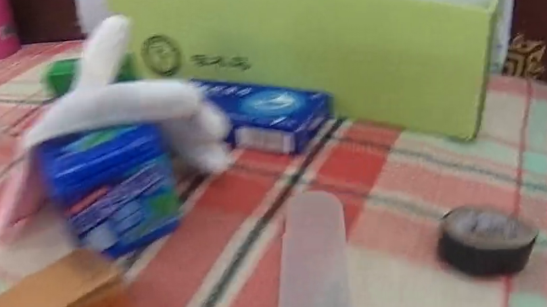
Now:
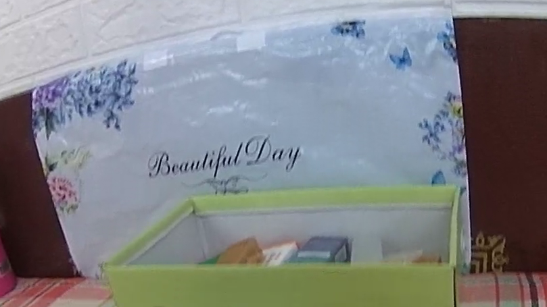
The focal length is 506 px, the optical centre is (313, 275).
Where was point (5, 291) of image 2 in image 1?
[6, 54]
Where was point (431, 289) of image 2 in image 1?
[463, 38]
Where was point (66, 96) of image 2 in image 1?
out of view
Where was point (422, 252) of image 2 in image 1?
hidden
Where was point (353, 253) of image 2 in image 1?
hidden
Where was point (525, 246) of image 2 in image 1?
out of view
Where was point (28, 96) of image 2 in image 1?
out of view
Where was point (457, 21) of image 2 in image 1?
out of view
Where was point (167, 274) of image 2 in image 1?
out of view
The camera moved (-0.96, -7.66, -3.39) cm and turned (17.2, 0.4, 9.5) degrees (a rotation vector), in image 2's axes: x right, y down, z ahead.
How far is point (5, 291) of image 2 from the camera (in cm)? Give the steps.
In image 1: (6, 54)
Lens distortion: too large to triangulate
Depth by eye ≈ 61.1 cm
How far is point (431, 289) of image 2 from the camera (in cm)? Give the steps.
In image 1: (463, 38)
Lens distortion: too large to triangulate
Depth by eye ≈ 31.5 cm
